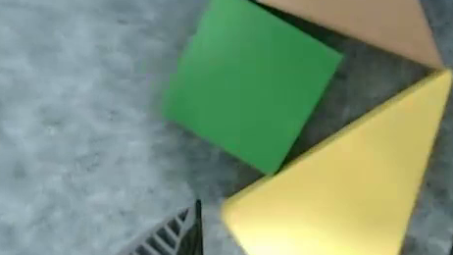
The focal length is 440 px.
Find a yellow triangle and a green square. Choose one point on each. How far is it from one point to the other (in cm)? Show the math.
Yellow triangle: at (344, 241), depth ≈ 11.7 cm
Green square: at (251, 78), depth ≈ 11.0 cm
Difference across the image ≈ 4.8 cm
Depth difference = 11.7 - 11.0 = 0.7 cm
Total distance = √(difference across the image² + depth difference²) = √(4.8² + 0.7²) = 4.9 cm
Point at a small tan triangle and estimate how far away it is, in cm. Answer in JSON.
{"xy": [364, 5], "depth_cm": 10.4}
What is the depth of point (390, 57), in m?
0.11
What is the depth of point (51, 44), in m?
0.12
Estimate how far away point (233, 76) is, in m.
0.11
